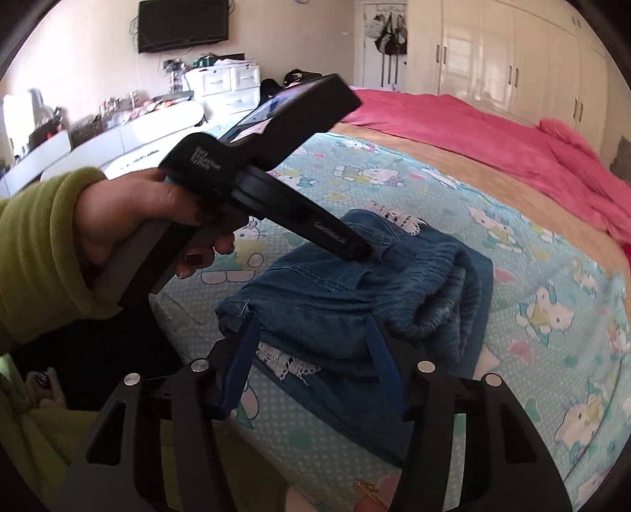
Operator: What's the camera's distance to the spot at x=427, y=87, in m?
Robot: 1.89 metres
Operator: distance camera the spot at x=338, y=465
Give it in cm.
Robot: 12 centimetres
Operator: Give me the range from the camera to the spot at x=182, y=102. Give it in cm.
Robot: 117 centimetres
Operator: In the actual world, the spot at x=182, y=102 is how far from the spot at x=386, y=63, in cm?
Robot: 275 centimetres
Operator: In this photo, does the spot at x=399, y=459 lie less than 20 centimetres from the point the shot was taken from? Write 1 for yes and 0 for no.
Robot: 1
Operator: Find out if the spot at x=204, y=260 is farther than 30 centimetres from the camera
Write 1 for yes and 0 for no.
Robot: 0
